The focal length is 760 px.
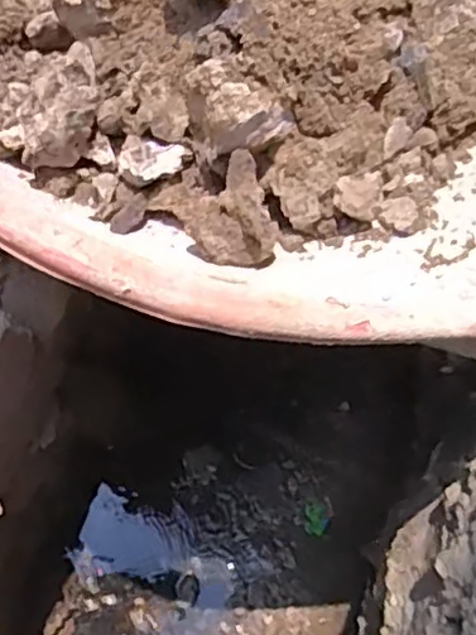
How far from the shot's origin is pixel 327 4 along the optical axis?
0.414 meters

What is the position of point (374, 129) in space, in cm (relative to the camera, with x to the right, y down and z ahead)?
(7.2, -10.3, 42.4)

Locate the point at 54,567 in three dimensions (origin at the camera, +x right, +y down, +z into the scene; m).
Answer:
(-0.198, 0.266, 0.800)

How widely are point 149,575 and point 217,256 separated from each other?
1.763 feet

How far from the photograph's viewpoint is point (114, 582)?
83.2 cm

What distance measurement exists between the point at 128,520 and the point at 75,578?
8.4 cm

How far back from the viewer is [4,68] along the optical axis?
1.477 ft

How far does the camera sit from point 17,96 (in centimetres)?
45.3

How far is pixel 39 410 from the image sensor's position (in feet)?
2.033

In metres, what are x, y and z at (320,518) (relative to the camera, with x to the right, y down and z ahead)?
(0.087, 0.224, 0.877)

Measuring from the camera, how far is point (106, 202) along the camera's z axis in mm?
442

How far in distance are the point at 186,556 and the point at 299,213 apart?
21.45 inches

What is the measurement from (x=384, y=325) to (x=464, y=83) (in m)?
0.179

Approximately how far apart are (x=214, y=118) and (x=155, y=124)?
0.050 metres

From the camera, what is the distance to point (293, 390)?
35.73 inches

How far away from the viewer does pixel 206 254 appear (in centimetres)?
41.4

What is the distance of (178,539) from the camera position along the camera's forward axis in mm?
853
